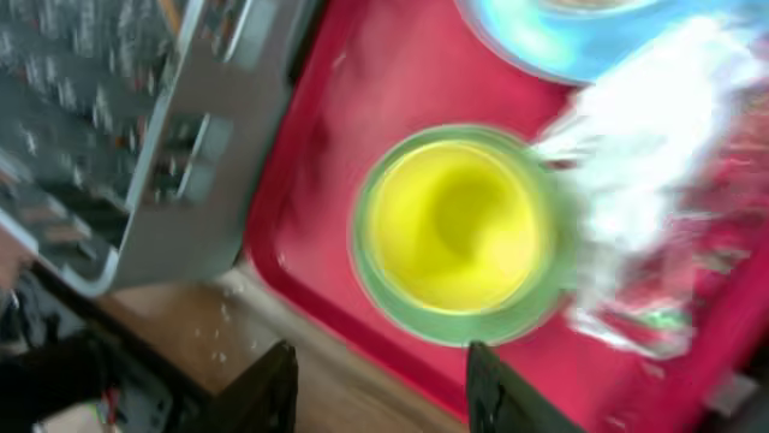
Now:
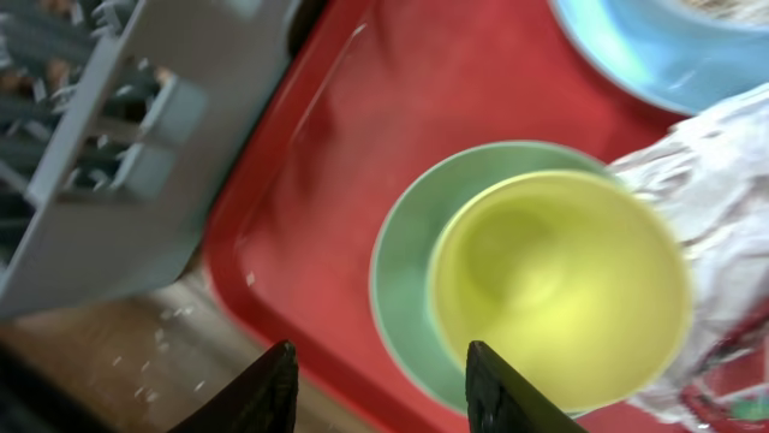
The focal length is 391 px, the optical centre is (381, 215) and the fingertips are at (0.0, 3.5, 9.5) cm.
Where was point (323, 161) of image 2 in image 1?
[325, 164]
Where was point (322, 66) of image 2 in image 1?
[315, 91]
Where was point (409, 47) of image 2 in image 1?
[379, 66]
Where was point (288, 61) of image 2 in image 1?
[291, 91]
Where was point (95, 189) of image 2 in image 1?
[166, 200]
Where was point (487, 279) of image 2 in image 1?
[453, 238]
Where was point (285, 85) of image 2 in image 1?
[290, 109]
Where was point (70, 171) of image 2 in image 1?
[149, 189]
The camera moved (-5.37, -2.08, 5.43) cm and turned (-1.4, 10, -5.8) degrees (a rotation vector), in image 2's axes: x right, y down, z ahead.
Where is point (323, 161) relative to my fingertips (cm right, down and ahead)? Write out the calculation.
Same point in image 1: (325, 164)
Lens distortion: small
With the camera's turn undone = (325, 164) rotated by (1.4, -10, 5.8) degrees = (259, 143)
Parallax in x = 259 - 323 = -64 px
Pixels from centre = 259 - 381 = -122 px
Depth = (focal length · move right - pixels from centre · move ahead) / parallax = (391 · (-5.37) - (-122) · 5.43) / (-64) = (-2099.67 - (-662.46)) / (-64) = -1437.21 / (-64) = 22.5 cm
Right of the camera = (x - centre x) · depth / focal length = (323 - 381) · 22.5 / 391 = -3.3 cm
Down from the camera = (y - centre y) · depth / focal length = (161 - 215) · 22.5 / 391 = -3.1 cm
From the fingertips = (right, down, depth) - fingertips = (-3.3, -3.1, 22.5) - (0.0, 3.5, 9.5) = (-3.3, -6.6, 13.0) cm
Would closing now pinch that exact spot? no
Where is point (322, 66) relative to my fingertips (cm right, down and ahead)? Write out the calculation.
Same point in image 1: (315, 91)
Lens distortion: small
With the camera's turn undone = (315, 91) rotated by (1.4, -10, 5.8) degrees = (256, 65)
Parallax in x = 256 - 322 = -66 px
Pixels from centre = 256 - 381 = -125 px
Depth = (focal length · move right - pixels from centre · move ahead) / parallax = (391 · (-5.37) - (-125) · 5.43) / (-66) = (-2099.67 - (-678.75)) / (-66) = -1420.92 / (-66) = 21.5 cm
Right of the camera = (x - centre x) · depth / focal length = (322 - 381) · 21.5 / 391 = -3.2 cm
Down from the camera = (y - centre y) · depth / focal length = (66 - 215) · 21.5 / 391 = -8.2 cm
From the fingertips = (right, down, depth) - fingertips = (-3.2, -8.2, 21.5) - (0.0, 3.5, 9.5) = (-3.2, -11.7, 12.0) cm
Would closing now pinch that exact spot? no
